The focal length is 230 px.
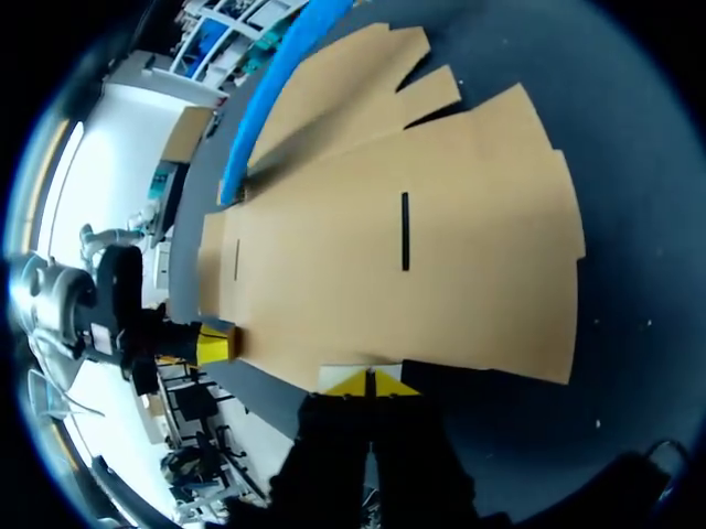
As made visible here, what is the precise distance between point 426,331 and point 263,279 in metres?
0.145

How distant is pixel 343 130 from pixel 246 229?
0.139 metres

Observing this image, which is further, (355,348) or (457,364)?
(355,348)

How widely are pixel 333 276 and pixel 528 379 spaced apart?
12.5cm

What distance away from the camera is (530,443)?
2.95 inches

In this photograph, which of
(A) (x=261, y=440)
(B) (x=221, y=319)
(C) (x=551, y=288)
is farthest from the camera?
(A) (x=261, y=440)

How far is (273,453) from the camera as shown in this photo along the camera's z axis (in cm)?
144.9

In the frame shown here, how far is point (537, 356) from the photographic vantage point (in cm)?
8.0

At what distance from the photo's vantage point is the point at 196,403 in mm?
1724

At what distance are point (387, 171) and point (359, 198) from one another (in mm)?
25

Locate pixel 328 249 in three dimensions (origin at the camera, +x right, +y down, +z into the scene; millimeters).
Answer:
(-27, -22, 148)

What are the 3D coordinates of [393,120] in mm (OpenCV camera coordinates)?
(16, -109, 126)

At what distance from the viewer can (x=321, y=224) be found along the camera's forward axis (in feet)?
0.501

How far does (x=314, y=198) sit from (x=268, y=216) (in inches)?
2.38

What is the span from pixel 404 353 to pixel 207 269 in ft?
0.832

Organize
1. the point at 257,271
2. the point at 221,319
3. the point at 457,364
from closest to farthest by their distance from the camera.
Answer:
1. the point at 457,364
2. the point at 257,271
3. the point at 221,319

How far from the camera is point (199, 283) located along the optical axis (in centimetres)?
23.5

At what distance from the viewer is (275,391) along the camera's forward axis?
17.9 cm

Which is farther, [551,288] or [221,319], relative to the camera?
[221,319]

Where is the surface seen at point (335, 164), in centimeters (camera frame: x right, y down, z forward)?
(-2.4, -8.6, 15.0)

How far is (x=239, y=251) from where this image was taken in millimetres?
215

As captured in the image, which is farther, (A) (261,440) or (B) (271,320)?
(A) (261,440)

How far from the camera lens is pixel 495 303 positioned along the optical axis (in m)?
0.094
